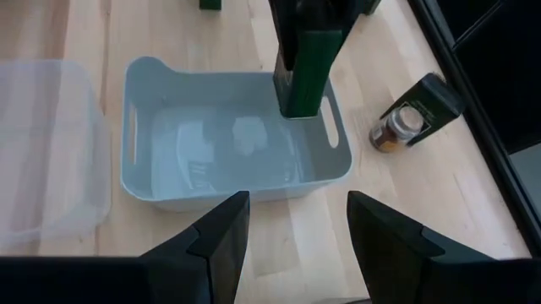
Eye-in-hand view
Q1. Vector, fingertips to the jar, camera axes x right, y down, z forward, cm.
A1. (13.2, -4.6, 20.5)

